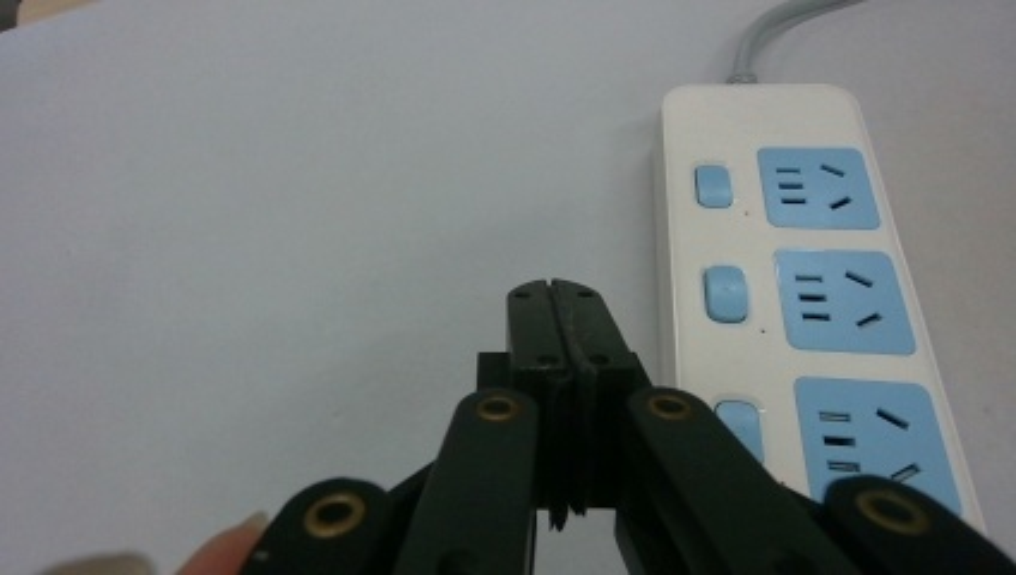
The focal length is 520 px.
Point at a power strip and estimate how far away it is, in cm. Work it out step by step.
Pixel: (799, 343)
Edges: (665, 357), (910, 284)
Apparent size = √((910 - 665)² + (357 - 284)²) = 256 px
Physical size ≈ 7.9 cm
Distance from the camera = focal length × physical size / apparent size = 520 × 7.9 / 256 = 16.0 cm
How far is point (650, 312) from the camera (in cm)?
19.2
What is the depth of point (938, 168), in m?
0.211
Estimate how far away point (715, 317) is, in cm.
16.0
